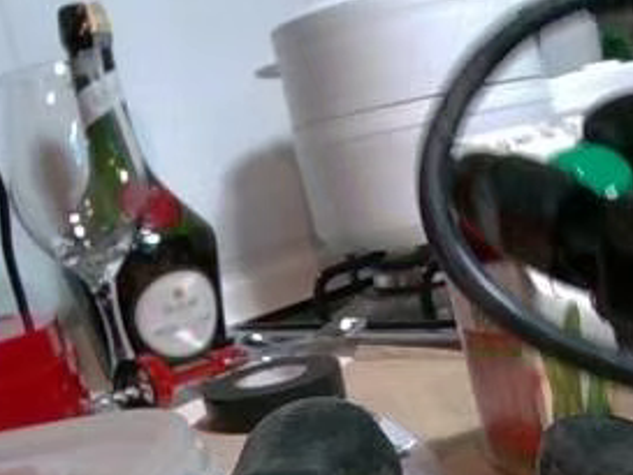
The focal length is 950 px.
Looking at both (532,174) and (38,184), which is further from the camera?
(38,184)

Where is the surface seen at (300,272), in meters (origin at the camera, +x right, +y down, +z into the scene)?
(-0.013, 0.031, 0.826)

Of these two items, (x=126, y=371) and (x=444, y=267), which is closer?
(x=444, y=267)

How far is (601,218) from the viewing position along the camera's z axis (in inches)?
8.35

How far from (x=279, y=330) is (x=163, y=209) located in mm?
116

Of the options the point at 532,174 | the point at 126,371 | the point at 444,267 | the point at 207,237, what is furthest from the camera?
the point at 207,237

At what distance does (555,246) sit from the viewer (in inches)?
8.69

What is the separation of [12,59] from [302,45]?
205 mm

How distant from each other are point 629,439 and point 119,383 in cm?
47.8

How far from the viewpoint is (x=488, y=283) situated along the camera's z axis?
0.521 feet

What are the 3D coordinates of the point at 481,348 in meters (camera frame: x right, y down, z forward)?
(0.053, 0.036, 0.297)

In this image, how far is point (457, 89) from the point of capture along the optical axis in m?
0.17

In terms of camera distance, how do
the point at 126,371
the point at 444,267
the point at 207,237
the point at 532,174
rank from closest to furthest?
the point at 444,267, the point at 532,174, the point at 126,371, the point at 207,237

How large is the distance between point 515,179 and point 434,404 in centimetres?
21.1

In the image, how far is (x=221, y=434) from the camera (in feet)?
1.51

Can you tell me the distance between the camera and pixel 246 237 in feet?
2.62

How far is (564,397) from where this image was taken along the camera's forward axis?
25.6 cm

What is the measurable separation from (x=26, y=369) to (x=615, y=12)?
35.3 centimetres

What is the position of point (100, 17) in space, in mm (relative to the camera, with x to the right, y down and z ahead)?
(-137, -139, 634)

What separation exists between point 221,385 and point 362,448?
15.88 inches

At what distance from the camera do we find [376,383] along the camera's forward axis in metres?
0.48

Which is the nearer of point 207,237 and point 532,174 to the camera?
point 532,174

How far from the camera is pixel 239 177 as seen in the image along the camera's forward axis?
2.630 feet
